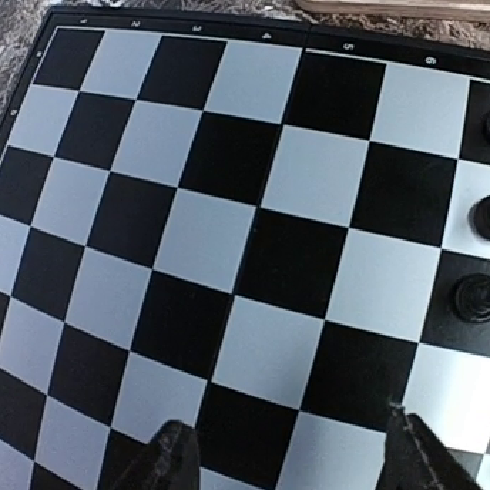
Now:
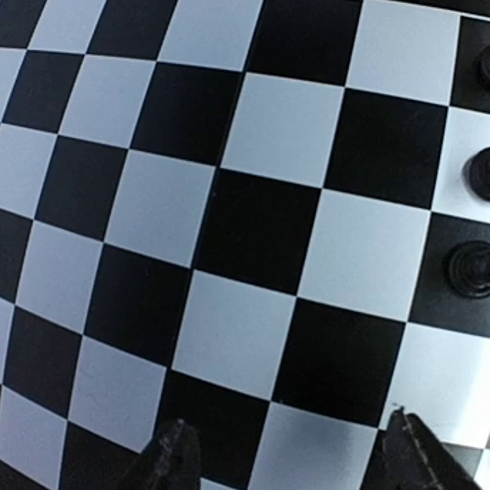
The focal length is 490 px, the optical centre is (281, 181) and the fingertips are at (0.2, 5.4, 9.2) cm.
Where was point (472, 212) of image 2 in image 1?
[475, 250]
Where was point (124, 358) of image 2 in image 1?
[168, 372]
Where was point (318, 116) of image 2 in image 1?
[346, 165]
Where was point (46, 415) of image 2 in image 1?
[89, 423]
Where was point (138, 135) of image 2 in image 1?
[186, 176]
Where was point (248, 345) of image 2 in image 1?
[281, 361]
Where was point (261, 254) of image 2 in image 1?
[295, 283]
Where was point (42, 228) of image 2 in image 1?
[93, 254]
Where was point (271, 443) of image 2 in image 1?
[298, 448]
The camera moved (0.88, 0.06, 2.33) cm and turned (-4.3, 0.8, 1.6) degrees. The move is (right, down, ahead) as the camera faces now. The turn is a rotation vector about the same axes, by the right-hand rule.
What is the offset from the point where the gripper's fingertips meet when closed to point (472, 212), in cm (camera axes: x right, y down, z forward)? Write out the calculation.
In image 1: (475, 250)
Lens distortion: too large to triangulate
Depth: about 13.0 cm
Right of the camera: about 5.3 cm
Down from the camera: about 0.9 cm
Offset = (right, down, depth) - fingertips = (5.3, 0.9, 13.0) - (0.2, 5.4, 9.2) = (5.1, -4.5, 3.8) cm
If I closed now, would that point be between the fingertips? no
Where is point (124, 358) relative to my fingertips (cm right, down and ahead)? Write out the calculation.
In image 1: (168, 372)
Lens distortion: too large to triangulate
Depth: about 14.1 cm
Right of the camera: about -4.9 cm
Down from the camera: about 5.5 cm
Offset = (right, down, depth) - fingertips = (-4.9, 5.5, 14.1) - (0.2, 5.4, 9.2) = (-5.1, 0.1, 4.9) cm
If I closed now, would that point be between the fingertips? no
